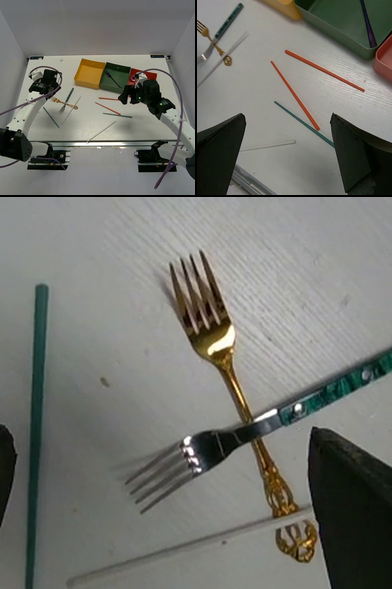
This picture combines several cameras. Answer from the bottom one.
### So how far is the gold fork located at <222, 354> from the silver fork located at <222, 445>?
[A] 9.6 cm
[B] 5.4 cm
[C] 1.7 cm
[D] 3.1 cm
[B]

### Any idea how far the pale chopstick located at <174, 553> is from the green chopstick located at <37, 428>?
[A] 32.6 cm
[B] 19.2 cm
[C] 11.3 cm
[C]

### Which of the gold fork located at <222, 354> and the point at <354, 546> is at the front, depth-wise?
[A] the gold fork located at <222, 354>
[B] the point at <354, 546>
[B]

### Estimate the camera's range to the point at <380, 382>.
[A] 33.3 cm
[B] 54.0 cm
[A]

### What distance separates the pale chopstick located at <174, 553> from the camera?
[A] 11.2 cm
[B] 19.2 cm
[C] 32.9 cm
[C]

